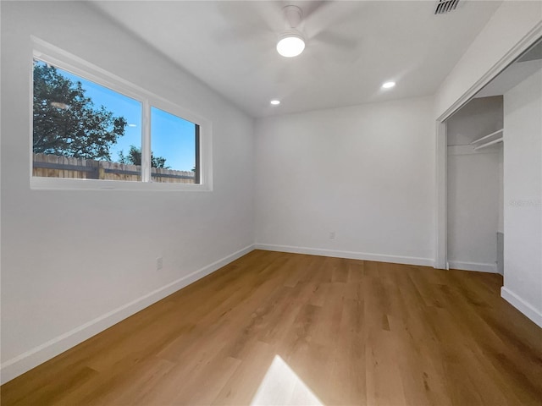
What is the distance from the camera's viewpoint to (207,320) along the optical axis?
1.94m

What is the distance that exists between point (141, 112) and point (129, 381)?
7.57 ft

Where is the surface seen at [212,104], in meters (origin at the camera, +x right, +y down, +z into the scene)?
(-0.86, -1.44, 3.09)

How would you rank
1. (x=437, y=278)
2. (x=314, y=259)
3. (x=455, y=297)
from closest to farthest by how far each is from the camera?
(x=455, y=297) < (x=437, y=278) < (x=314, y=259)

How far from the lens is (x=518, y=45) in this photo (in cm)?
146

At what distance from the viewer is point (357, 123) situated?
363cm

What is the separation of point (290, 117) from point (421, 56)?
2147 mm

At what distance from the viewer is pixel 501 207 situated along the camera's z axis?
296cm

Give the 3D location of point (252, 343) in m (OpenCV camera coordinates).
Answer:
(-0.14, 1.09, 1.63)

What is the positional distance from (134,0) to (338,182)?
10.9 ft

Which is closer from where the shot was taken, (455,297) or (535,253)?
(535,253)

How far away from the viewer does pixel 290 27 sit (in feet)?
5.97

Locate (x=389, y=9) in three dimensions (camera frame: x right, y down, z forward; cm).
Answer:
(94, -155, 169)

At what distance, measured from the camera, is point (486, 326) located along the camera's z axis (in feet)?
6.04

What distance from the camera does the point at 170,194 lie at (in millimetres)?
2436

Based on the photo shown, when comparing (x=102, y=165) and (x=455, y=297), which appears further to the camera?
(x=455, y=297)

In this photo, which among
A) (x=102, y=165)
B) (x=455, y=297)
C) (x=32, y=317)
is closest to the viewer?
(x=32, y=317)

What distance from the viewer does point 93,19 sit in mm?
1714

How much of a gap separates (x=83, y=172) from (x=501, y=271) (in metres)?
5.09

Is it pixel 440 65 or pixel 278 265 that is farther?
pixel 278 265

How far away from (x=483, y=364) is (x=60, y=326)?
9.74ft

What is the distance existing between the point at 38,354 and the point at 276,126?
4065 millimetres

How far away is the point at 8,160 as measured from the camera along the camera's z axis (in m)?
1.28
